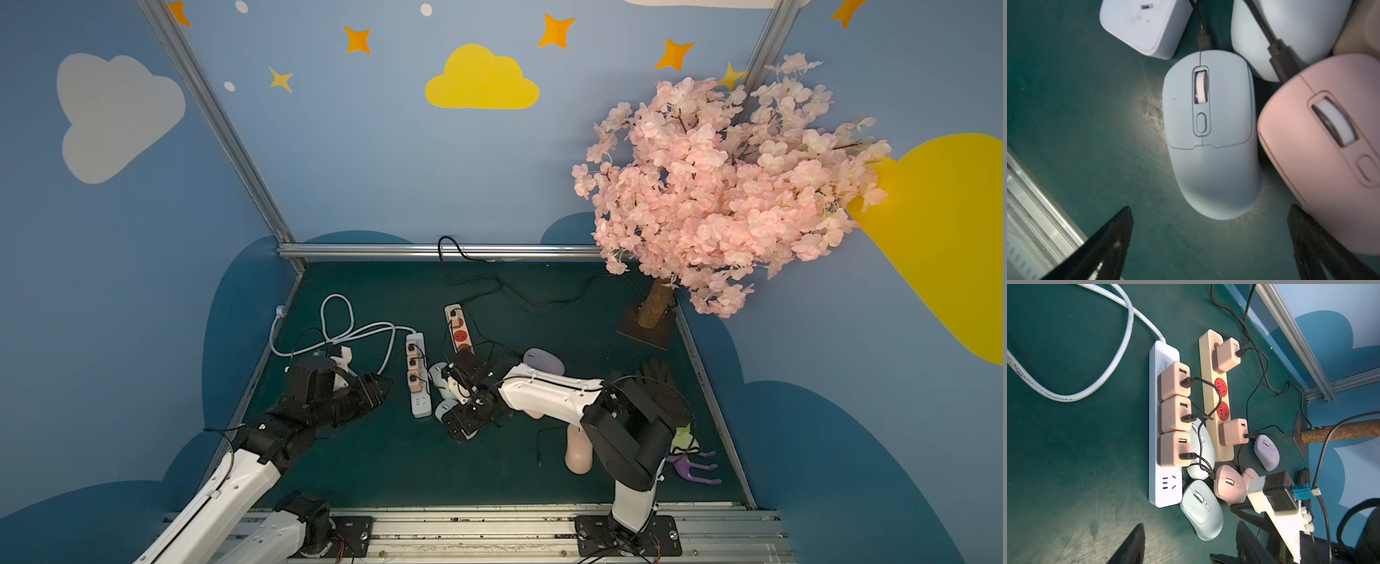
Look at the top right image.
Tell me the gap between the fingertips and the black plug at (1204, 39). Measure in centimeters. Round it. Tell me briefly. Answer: That's about 10 cm.
